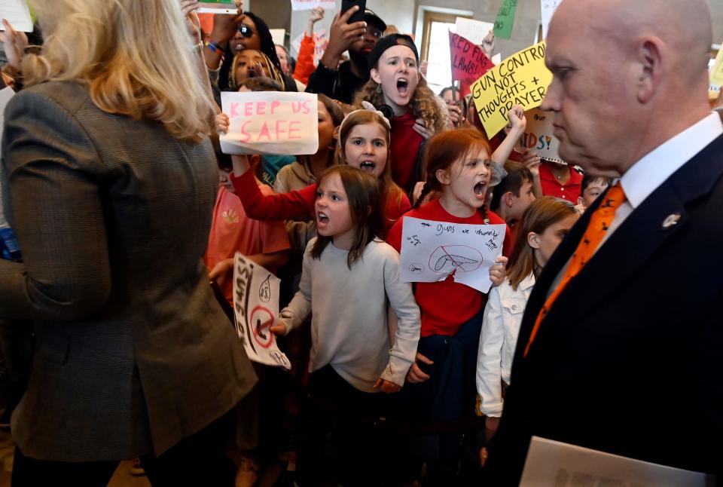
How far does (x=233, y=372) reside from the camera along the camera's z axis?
1.42 m

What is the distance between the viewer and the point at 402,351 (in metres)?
1.95

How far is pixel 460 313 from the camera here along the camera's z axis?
202cm

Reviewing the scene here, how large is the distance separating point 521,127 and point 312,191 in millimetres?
1037

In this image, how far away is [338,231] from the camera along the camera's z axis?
6.46 ft

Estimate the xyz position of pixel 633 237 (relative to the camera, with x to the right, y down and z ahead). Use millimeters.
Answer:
(392, -9, 769)

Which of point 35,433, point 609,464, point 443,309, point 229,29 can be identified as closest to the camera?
point 609,464

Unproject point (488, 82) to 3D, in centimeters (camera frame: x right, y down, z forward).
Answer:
(63, -80, 264)

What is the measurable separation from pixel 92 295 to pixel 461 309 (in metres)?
1.34

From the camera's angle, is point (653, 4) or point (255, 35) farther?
point (255, 35)

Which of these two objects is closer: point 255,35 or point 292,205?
point 292,205

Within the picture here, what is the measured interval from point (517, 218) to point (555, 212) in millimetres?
646

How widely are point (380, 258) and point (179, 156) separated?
95 centimetres

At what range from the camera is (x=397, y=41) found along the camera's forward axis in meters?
2.83

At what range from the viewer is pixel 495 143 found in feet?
10.1

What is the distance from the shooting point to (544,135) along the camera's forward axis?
2.72 metres

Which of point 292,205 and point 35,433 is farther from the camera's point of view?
point 292,205

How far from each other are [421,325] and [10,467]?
71.8 inches

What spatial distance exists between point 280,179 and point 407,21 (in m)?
7.82

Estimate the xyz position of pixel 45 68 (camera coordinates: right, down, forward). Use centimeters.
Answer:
(-63, -35, 107)

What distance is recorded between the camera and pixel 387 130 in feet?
7.82

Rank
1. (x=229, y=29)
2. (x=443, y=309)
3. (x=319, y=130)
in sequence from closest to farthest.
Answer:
(x=443, y=309)
(x=319, y=130)
(x=229, y=29)

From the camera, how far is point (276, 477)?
2.34 metres
